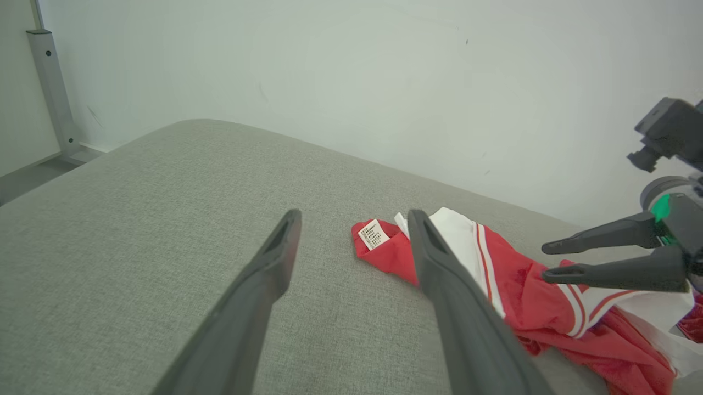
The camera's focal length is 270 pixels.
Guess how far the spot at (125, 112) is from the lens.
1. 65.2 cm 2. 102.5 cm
1.
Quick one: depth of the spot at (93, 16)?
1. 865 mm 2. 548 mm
2.
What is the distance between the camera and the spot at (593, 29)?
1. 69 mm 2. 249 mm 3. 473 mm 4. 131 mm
3.
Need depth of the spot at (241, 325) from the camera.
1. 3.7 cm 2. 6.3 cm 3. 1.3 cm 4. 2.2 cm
2.
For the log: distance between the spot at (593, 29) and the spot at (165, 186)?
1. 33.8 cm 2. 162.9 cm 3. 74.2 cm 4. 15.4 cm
3.
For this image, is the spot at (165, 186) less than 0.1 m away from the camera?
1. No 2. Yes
1.
